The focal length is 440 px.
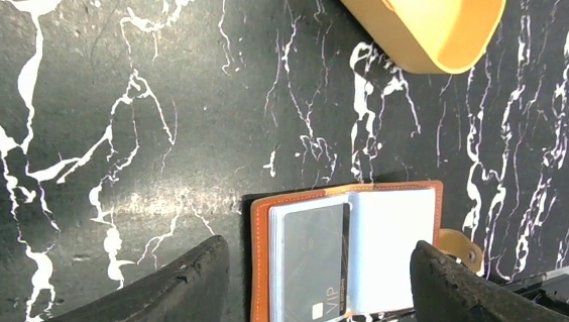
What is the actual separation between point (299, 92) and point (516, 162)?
0.267 metres

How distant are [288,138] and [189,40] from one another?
8.2 centimetres

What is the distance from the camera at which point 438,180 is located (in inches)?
14.20

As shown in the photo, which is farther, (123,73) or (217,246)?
(123,73)

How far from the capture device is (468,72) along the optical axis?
1.193 ft

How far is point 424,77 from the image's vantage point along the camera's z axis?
337 millimetres

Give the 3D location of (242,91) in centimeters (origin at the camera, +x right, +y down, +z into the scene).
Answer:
(-2.4, -4.0, 26.2)

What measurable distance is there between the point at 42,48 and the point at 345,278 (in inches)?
8.82

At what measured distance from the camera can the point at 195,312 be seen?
112 millimetres

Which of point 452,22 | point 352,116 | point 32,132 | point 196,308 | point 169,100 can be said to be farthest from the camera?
point 452,22

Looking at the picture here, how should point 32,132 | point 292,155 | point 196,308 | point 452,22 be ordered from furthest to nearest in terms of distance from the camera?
point 452,22, point 292,155, point 32,132, point 196,308

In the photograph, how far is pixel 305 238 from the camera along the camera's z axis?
283mm

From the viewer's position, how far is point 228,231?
0.268 m

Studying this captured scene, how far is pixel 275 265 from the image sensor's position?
274 millimetres

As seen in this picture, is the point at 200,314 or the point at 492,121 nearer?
the point at 200,314

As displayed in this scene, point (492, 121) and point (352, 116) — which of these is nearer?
point (352, 116)

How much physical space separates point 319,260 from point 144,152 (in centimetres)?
13.1

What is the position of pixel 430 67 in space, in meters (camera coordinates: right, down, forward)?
(0.097, -0.062, 0.287)

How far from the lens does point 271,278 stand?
0.904ft

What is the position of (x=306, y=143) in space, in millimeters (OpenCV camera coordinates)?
(15, -11, 290)

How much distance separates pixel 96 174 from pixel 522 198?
40.4 cm

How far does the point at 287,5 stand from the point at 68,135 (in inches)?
5.57

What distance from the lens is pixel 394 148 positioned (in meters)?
0.331
